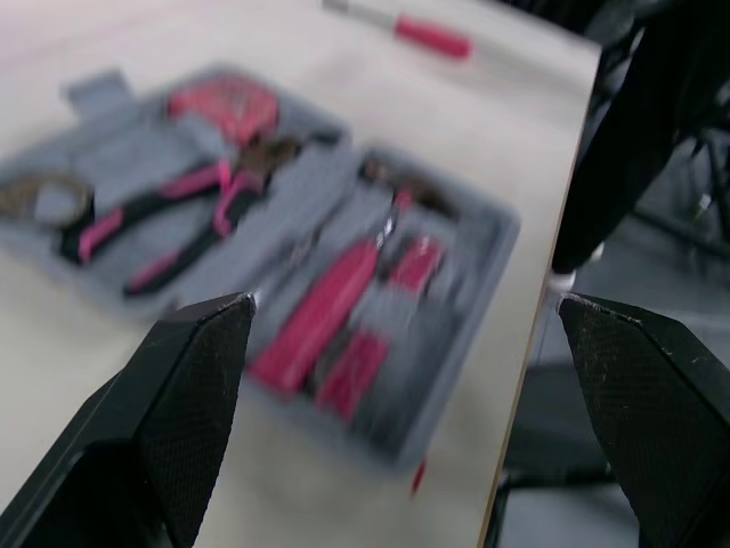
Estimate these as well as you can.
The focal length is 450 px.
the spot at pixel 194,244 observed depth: 228 mm
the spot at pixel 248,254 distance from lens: 230 mm
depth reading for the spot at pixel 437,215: 290 mm
